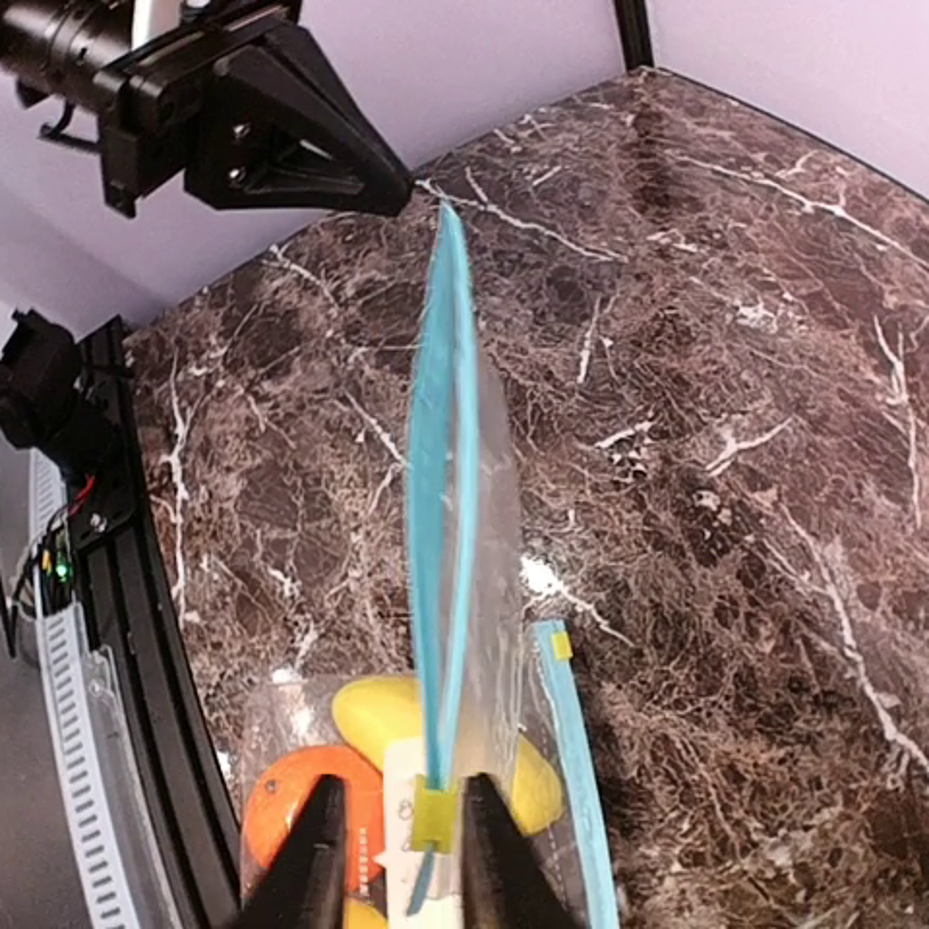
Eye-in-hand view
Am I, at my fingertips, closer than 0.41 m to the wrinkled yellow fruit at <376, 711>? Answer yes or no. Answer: Yes
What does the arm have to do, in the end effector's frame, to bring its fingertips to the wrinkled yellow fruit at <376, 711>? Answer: Left: 0.014 m / down: 0.143 m / forward: 0.155 m
